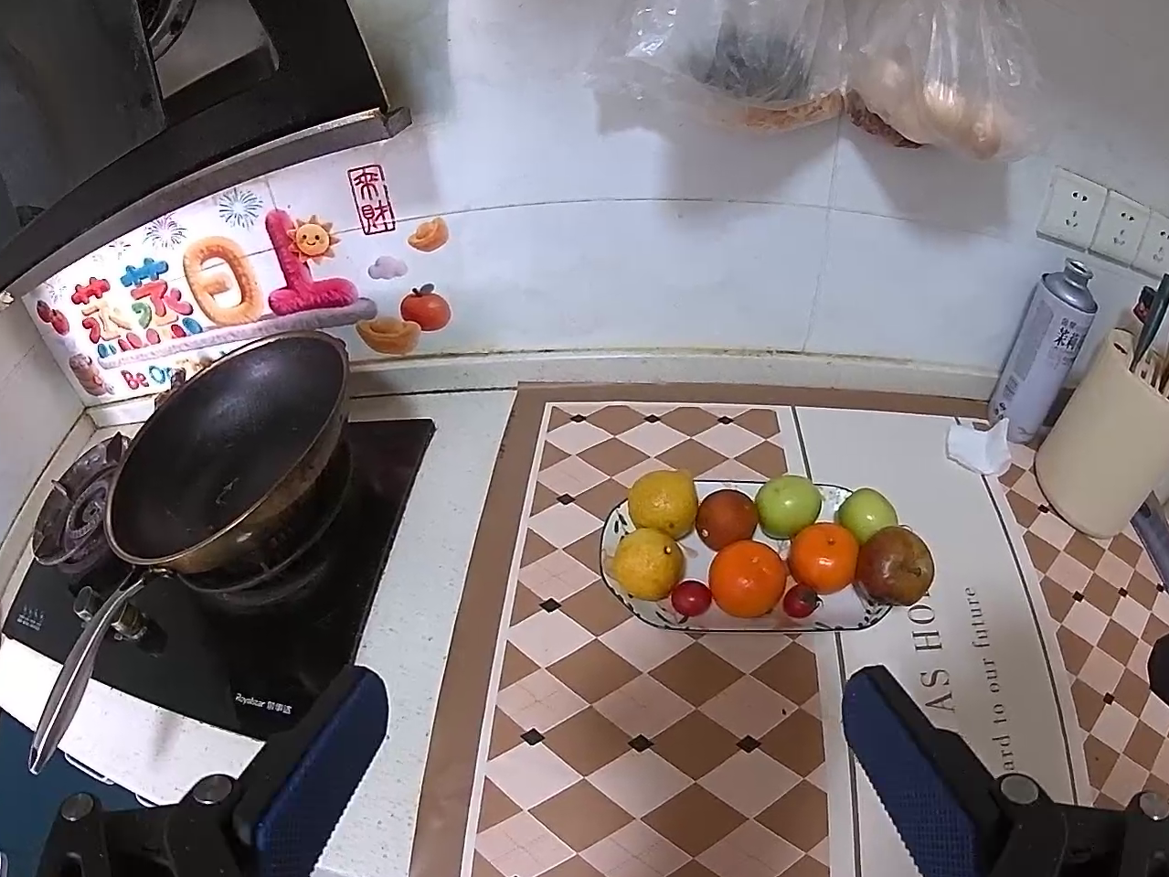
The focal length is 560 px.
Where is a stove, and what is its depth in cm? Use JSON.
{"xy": [234, 650], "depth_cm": 46.1}
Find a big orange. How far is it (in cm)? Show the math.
Location: (747, 572)
Endpoints: (708, 579), (785, 579)
Size in the image = 785 - 708 = 77 px
Actual size ≈ 6.3 cm
Distance = focal length * actual size / size in the image = 560 * 6.3 / 77 = 45.8 cm
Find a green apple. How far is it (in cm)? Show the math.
Location: (788, 501)
Endpoints: (771, 480), (803, 527)
Size in the image = sqrt((803 - 771)^2 + (527 - 480)^2) = 57 px
Actual size ≈ 5.1 cm
Distance = focal length * actual size / size in the image = 560 * 5.1 / 57 = 50.1 cm
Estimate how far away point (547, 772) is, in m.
0.397
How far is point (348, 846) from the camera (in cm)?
35.2
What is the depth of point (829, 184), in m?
0.467
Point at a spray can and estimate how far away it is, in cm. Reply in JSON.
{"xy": [1062, 304], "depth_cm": 44.4}
